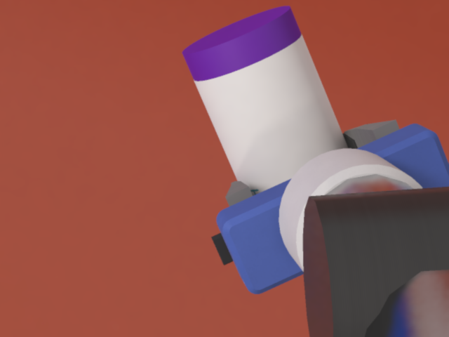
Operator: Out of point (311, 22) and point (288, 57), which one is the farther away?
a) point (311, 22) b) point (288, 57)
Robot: a)
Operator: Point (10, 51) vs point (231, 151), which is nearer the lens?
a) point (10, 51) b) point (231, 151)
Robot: b)
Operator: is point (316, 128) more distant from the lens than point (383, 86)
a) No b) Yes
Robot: a)
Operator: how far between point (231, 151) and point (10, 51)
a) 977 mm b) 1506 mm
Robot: b)
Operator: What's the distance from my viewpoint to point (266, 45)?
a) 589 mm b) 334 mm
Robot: a)
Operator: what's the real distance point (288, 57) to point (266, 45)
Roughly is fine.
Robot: 14 mm
